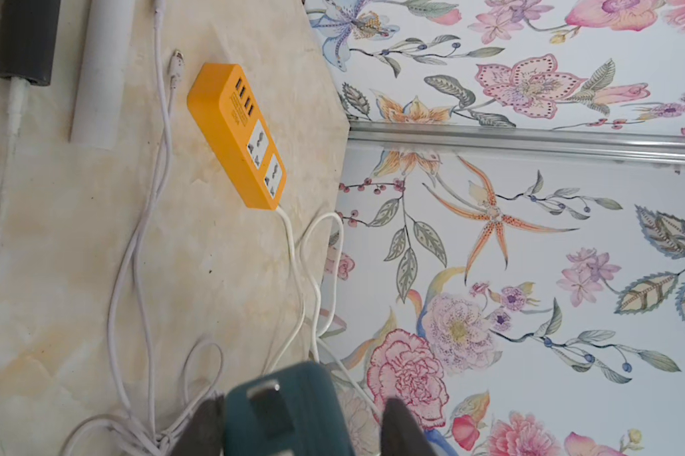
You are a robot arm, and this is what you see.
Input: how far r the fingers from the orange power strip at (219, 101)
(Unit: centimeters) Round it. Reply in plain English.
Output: The fingertips are 29 cm from the orange power strip.
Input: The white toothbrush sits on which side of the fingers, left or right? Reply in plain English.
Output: Pretty sure it's left.
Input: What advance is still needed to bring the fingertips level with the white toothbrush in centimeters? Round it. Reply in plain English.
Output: Approximately 18 cm.
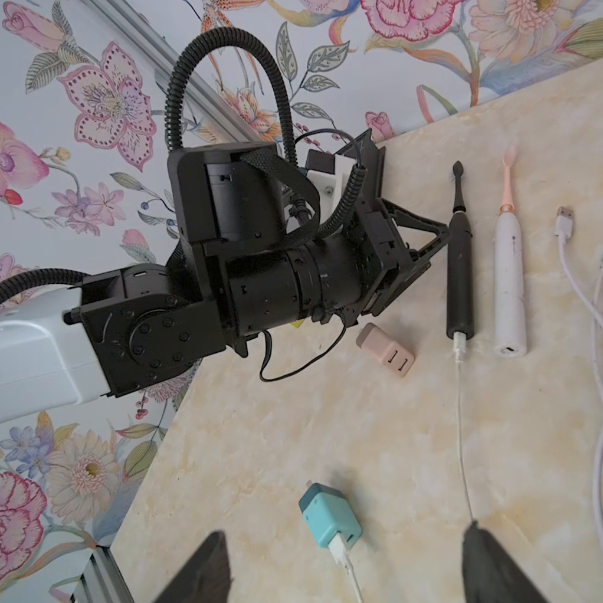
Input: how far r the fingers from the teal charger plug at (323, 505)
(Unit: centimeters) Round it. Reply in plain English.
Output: The fingertips are 26 cm from the teal charger plug at (323, 505).
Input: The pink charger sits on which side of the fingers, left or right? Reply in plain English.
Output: Pretty sure it's right.
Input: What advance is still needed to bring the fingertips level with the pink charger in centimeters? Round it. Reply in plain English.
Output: Approximately 28 cm.
